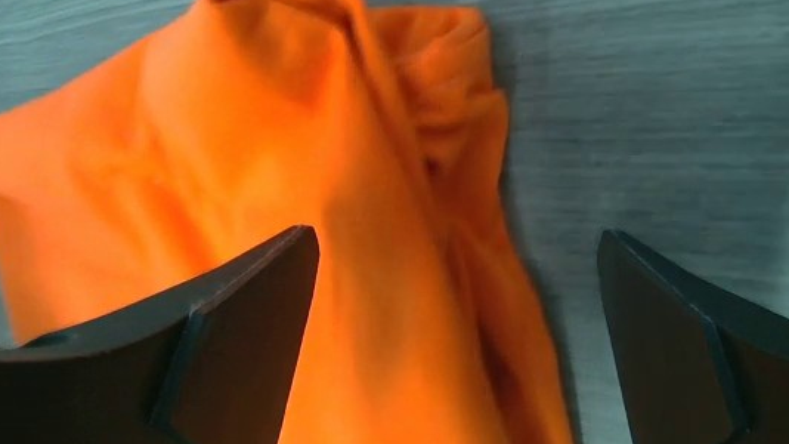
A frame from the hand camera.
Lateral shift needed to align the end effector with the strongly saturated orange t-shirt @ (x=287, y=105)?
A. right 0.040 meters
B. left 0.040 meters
B. left 0.040 meters
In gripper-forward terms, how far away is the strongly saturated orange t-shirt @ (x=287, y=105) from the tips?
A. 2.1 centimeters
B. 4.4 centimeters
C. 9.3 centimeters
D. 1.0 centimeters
A. 2.1 centimeters
